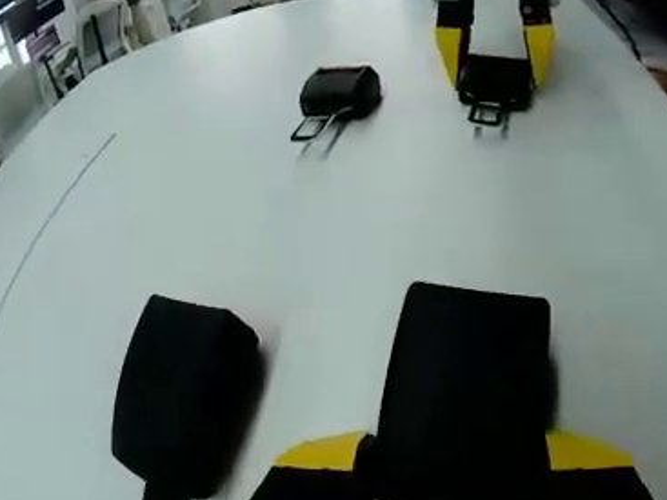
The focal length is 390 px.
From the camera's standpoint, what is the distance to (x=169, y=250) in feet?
0.735

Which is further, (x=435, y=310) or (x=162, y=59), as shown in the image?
(x=162, y=59)

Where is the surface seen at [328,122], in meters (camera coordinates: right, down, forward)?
(-0.007, -0.086, 0.254)

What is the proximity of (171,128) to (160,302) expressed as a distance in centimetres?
25.0

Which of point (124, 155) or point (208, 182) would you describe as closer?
point (208, 182)

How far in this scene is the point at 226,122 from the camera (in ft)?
1.030

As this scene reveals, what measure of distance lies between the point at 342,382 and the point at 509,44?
34.5 centimetres

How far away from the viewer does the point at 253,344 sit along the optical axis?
0.505ft

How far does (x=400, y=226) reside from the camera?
188 mm

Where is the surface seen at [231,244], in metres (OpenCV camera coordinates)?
(-0.058, -0.003, 0.211)

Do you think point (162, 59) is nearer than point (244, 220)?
No

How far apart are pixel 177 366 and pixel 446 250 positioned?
0.127 metres

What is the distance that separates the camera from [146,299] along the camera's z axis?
0.668 ft

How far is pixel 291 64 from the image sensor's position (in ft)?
1.211

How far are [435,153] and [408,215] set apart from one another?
0.175 feet

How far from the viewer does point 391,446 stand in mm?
102

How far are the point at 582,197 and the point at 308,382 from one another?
0.538 feet

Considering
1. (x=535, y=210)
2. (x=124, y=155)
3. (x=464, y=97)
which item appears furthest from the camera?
(x=124, y=155)

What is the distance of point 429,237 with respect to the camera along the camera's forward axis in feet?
0.586

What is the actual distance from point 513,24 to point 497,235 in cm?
33.3

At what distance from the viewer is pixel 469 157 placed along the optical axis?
0.209 meters

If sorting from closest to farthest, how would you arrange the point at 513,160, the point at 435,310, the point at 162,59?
1. the point at 435,310
2. the point at 513,160
3. the point at 162,59

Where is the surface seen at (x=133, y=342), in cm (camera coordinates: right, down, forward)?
(-8.8, 3.8, 14.6)
